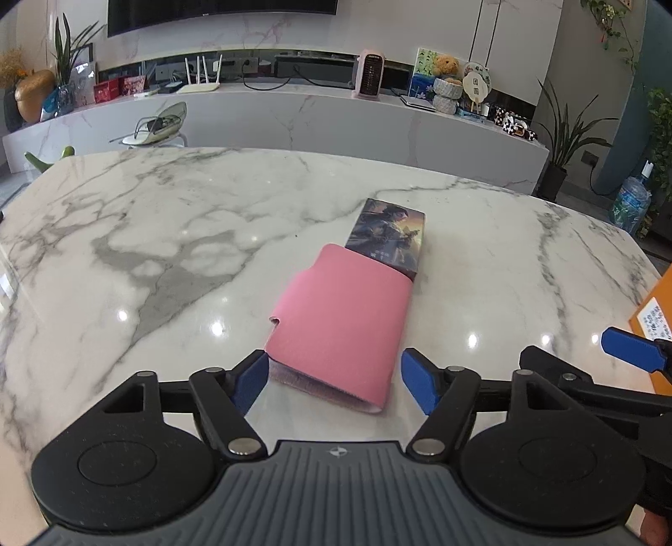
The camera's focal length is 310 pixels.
Of the two, the point at (183, 364) and the point at (331, 36), the one nearest the camera is the point at (183, 364).
Depth comparison of the point at (114, 107) and the point at (214, 342): the farther is the point at (114, 107).
The camera sees the point at (434, 242) at a depth of 11.5in.
In this image, the depth of the point at (465, 66) is roughly 47.7in.
The point at (548, 117) appears at a camera distance of 54.1in.
